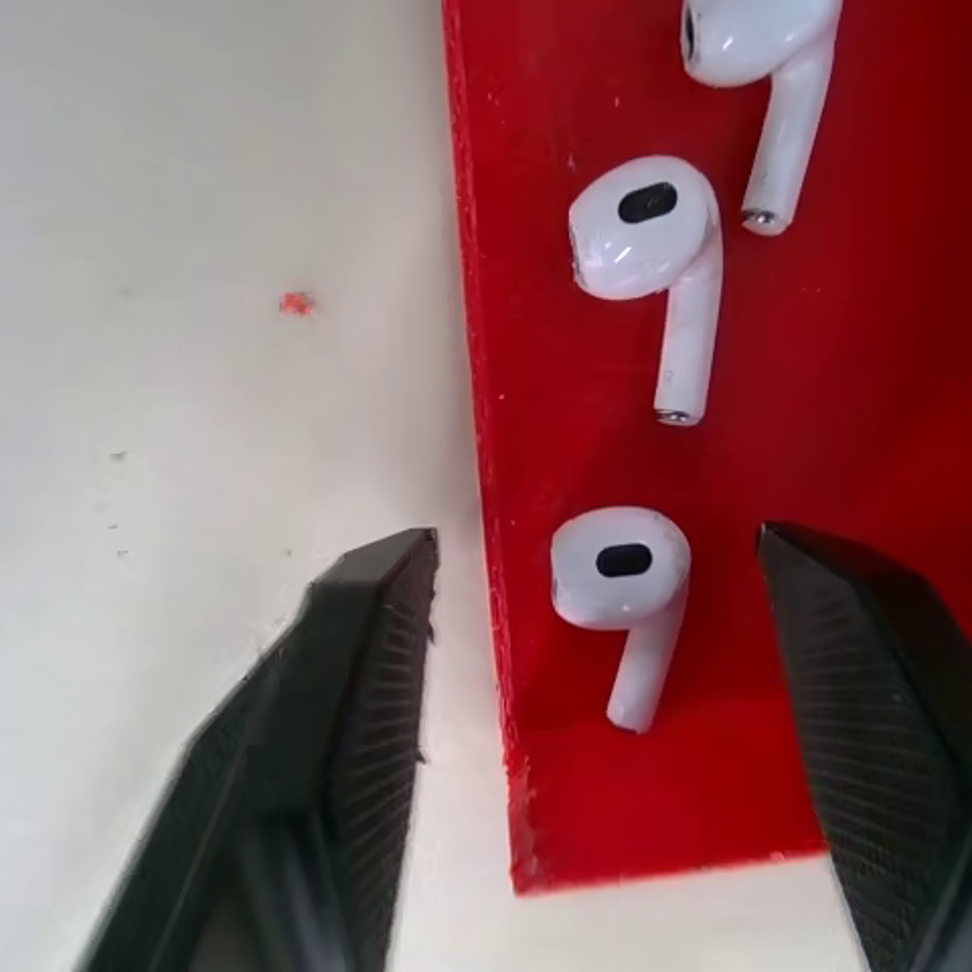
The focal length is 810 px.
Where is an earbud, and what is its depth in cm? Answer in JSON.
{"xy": [622, 561], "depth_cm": 9.8}
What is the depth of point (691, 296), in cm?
9.8
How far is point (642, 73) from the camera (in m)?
0.099
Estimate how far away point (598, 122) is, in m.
0.100
